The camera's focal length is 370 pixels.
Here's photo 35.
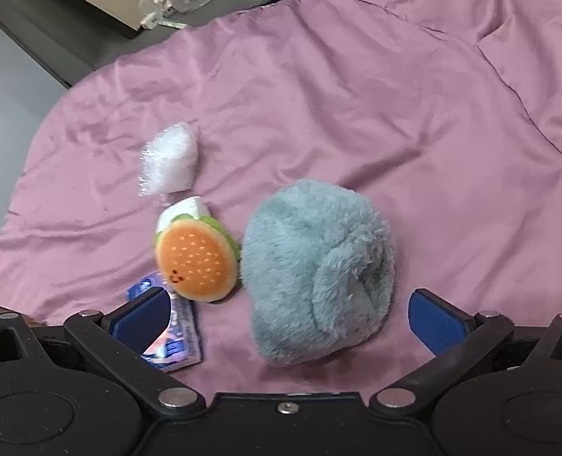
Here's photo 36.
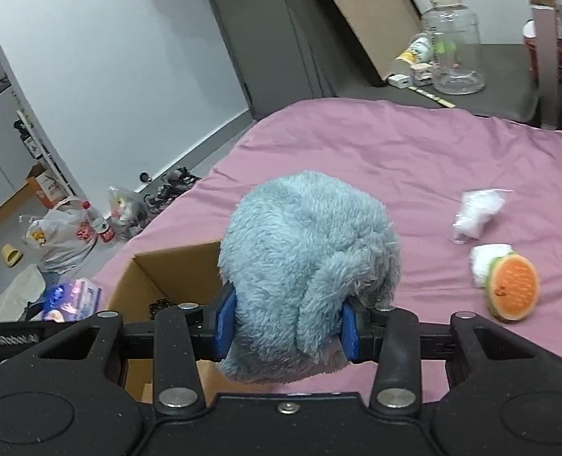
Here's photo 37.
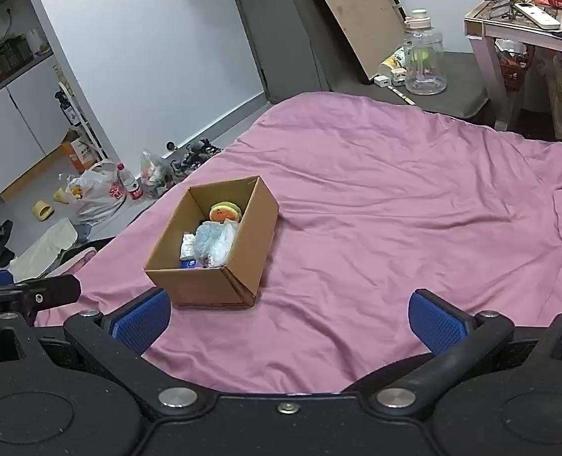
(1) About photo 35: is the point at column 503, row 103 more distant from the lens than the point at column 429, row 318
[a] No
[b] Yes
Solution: b
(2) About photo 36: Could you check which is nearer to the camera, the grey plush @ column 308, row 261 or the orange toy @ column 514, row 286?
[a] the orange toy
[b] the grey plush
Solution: b
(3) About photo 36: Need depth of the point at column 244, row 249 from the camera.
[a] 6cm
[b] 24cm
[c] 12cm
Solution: c
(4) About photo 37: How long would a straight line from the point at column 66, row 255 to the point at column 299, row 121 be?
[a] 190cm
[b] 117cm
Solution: b
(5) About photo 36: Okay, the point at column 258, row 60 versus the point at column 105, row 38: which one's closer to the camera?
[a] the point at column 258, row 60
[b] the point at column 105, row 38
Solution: b
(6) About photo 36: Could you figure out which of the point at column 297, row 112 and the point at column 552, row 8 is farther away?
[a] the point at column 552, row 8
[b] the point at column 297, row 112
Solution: b
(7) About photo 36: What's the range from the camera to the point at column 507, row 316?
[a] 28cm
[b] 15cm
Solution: a
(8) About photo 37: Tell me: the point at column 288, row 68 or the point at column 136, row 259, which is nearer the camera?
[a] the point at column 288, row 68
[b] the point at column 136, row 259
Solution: b
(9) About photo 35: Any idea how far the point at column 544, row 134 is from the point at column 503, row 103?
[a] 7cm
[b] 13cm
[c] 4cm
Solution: c
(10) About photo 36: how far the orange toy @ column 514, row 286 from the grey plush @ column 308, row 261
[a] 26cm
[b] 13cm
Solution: a
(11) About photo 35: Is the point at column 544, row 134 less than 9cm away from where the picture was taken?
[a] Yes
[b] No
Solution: b
